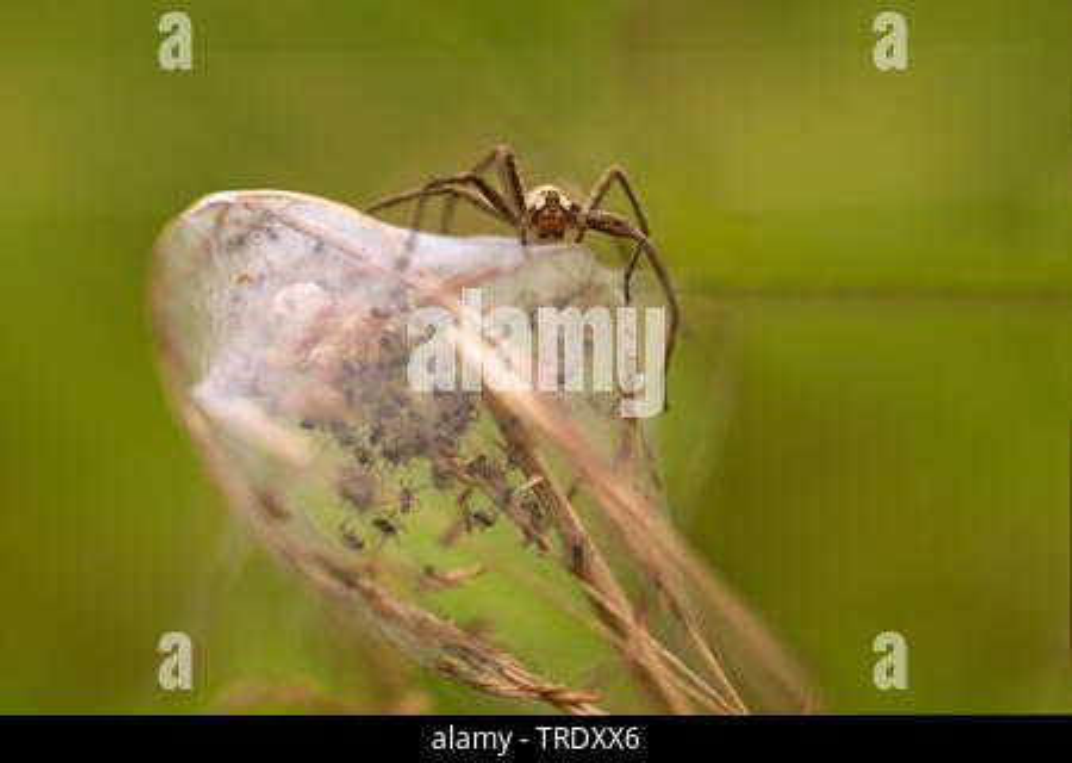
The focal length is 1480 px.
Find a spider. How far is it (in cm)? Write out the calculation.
Position in the image: (541, 215)
Endpoints: (375, 203), (661, 256)
Apparent span = √((661 − 375)² + (256 − 203)²) = 291 px
Physical span ≈ 3.3 cm
Distance from the camera = focal length × physical span ÷ apparent span = 1480 × 3.3 ÷ 291 = 16.8 cm
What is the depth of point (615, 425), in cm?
15.3
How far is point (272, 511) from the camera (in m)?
0.162
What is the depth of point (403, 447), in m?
0.141
